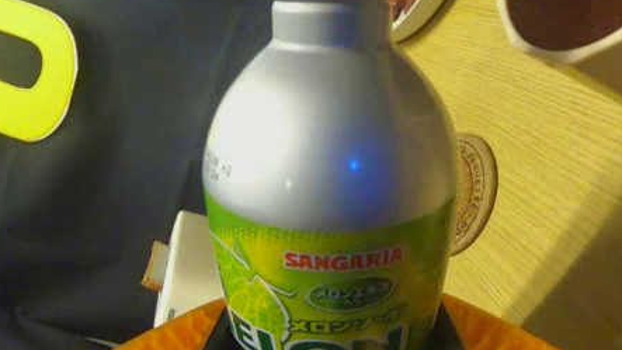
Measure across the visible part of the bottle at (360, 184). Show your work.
Actual size ≈ 5.4 cm
Edge pixels: (204, 184), (457, 184)
Size in pixels = 457 − 204 = 253 px
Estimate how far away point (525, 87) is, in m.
0.297
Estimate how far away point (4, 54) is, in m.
0.675
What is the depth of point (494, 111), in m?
0.320
